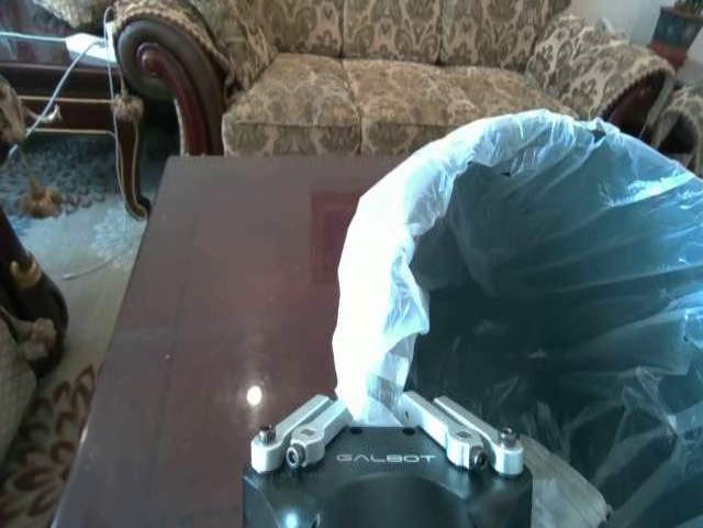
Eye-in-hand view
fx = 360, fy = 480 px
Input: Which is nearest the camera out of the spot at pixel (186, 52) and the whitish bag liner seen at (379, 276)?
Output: Closer: the whitish bag liner seen at (379, 276)
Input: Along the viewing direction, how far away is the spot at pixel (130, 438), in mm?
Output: Around 479 mm.
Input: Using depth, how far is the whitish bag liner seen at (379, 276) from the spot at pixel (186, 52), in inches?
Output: Somewhere around 51.1 in.
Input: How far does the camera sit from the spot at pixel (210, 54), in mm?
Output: Somewhere near 1262 mm.
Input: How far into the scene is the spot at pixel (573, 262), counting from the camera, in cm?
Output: It's roughly 29.0 cm from the lens.
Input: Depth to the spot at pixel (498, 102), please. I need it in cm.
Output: It's 158.8 cm away.
